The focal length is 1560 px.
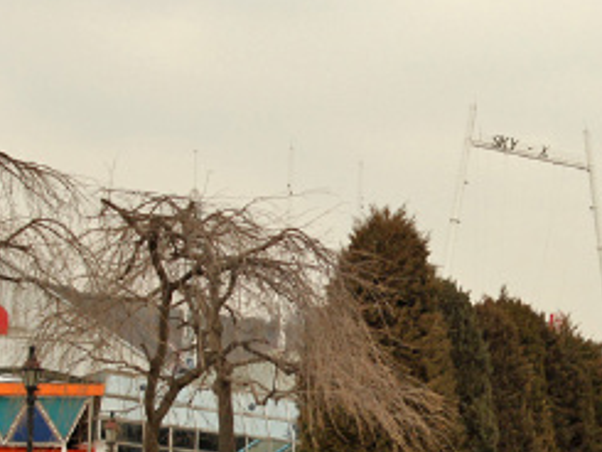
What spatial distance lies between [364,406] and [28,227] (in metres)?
6.48

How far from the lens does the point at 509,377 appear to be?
40.3 m

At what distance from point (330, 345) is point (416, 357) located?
7409 millimetres

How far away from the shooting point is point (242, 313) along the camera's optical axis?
2770 centimetres

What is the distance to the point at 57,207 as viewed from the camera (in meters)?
25.4

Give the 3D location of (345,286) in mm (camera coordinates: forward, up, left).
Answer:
(28182, -1084, -796)

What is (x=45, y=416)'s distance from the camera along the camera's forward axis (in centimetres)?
3837

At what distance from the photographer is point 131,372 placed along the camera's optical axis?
27854 mm

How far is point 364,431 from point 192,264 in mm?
5764

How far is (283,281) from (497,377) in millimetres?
14132

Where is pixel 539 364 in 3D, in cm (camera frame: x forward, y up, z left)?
(4384, -392, -674)

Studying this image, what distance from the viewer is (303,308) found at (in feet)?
88.9

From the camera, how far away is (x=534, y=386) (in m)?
42.4

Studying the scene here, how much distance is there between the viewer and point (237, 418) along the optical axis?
164 ft

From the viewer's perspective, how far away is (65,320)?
26.4m

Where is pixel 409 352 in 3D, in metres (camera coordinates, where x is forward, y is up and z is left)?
(33.94, -2.75, -2.35)
